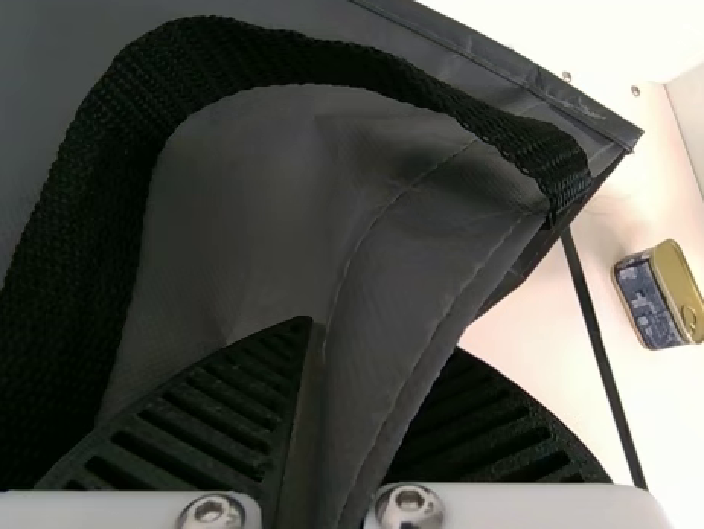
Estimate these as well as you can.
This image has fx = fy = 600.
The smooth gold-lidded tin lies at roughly 21.3 inches from the camera.
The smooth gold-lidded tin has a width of 2.6 inches.
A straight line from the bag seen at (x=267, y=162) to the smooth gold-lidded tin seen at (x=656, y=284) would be 18.0 inches long.
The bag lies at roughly 7.3 inches from the camera.
